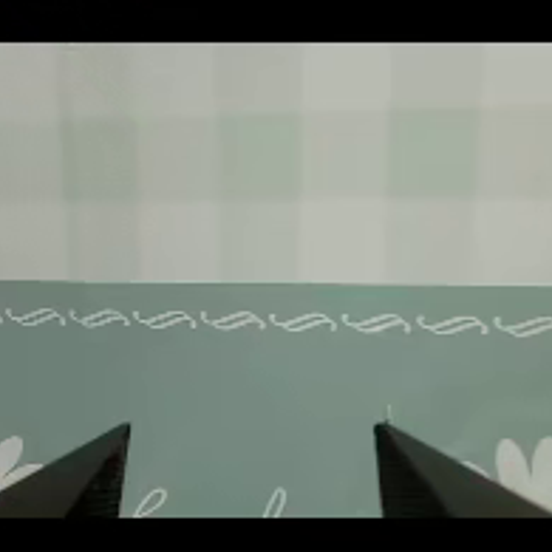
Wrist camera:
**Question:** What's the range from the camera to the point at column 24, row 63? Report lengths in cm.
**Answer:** 32.9 cm from the camera.

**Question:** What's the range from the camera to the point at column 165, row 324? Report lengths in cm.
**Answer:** 34.2 cm from the camera.

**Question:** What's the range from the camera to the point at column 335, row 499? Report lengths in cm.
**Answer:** 34.1 cm from the camera.

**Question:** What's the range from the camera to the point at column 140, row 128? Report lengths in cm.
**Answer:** 32.8 cm from the camera.

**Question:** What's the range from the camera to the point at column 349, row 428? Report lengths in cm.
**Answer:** 33.8 cm from the camera.

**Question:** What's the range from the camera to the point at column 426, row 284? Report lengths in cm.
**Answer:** 32.5 cm from the camera.

